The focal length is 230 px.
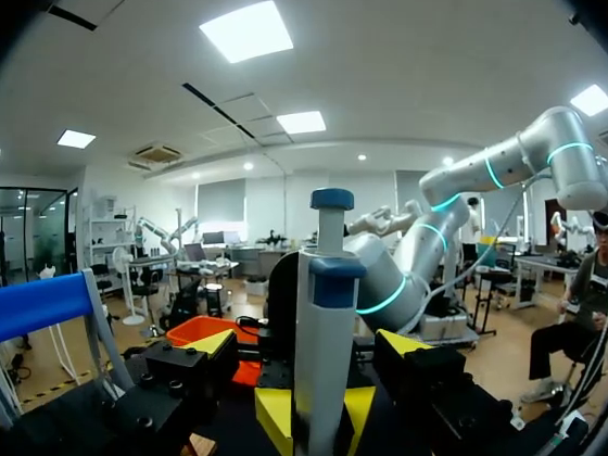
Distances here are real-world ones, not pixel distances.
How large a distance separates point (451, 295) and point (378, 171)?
12.307 feet

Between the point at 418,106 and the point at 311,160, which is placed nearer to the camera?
the point at 418,106

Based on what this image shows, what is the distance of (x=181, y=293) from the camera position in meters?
0.92

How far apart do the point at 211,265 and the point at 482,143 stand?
14.719 ft

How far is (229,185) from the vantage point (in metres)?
5.70

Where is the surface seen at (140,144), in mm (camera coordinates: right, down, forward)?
(-2685, -1446, 2941)

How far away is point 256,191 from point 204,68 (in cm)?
397.9

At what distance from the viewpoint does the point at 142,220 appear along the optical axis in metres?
2.29

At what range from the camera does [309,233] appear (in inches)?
209.40

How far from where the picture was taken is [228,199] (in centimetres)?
568.9

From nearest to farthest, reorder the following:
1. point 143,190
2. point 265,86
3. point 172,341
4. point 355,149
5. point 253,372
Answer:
point 253,372
point 172,341
point 265,86
point 355,149
point 143,190

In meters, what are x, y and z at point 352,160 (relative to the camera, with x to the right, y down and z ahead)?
(0.972, -1.387, 4.480)

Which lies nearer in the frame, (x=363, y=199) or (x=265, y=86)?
(x=265, y=86)

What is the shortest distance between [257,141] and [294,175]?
5.931ft

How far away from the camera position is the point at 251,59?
5.316ft

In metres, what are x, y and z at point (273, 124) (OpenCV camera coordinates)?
(-0.440, -1.499, 3.066)

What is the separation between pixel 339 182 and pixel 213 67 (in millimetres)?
3964

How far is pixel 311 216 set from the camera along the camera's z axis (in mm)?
5322

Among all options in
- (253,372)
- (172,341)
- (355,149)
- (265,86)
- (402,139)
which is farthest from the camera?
(355,149)

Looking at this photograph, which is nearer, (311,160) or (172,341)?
(172,341)

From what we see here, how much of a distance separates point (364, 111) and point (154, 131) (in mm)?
2943

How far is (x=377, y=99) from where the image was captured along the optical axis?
2333 mm

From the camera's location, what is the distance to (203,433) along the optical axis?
23.4cm
